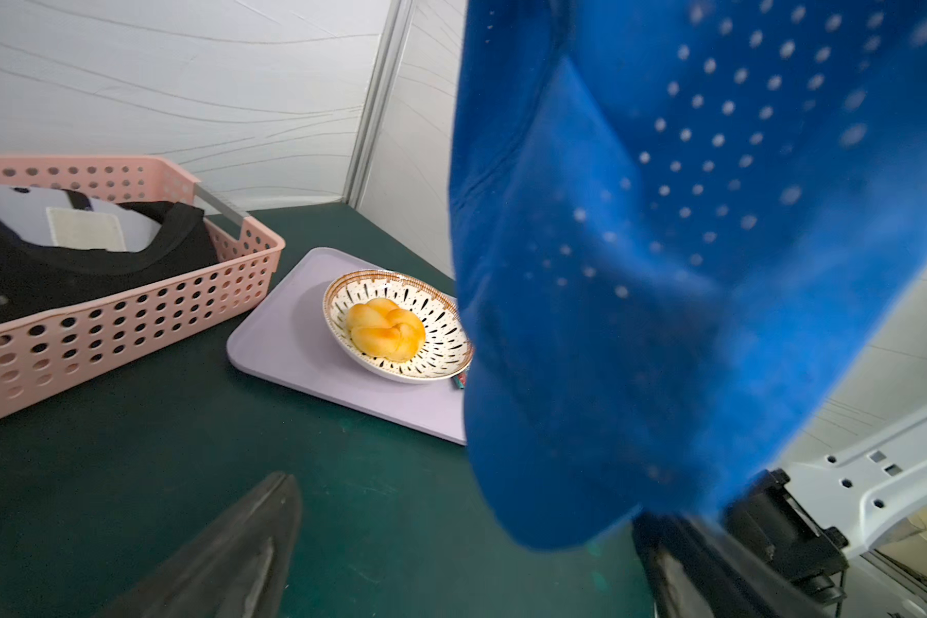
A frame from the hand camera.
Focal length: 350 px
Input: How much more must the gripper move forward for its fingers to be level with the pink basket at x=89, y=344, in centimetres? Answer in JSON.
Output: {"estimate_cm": 15.5}
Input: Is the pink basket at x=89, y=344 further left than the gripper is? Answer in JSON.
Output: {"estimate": true}
